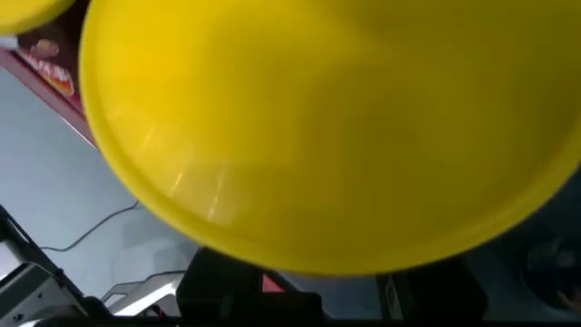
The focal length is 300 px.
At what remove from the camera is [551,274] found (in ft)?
0.86

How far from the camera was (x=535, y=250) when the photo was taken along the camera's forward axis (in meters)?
0.29

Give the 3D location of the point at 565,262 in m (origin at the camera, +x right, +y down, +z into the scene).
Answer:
(0.241, 0.086, 0.258)

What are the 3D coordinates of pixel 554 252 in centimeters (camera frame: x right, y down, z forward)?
(24.3, 8.1, 27.1)

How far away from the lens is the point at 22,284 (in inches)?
16.57

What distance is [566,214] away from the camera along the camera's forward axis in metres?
0.31

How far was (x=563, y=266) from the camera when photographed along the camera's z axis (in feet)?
0.84

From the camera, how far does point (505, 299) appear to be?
27.9 centimetres

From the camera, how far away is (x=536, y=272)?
27.6 centimetres

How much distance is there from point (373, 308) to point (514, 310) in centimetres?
13.1

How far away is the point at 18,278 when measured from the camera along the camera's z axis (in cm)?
42.0

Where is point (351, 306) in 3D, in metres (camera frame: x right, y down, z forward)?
(0.059, 0.134, 0.277)

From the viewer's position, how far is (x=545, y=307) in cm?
27.5
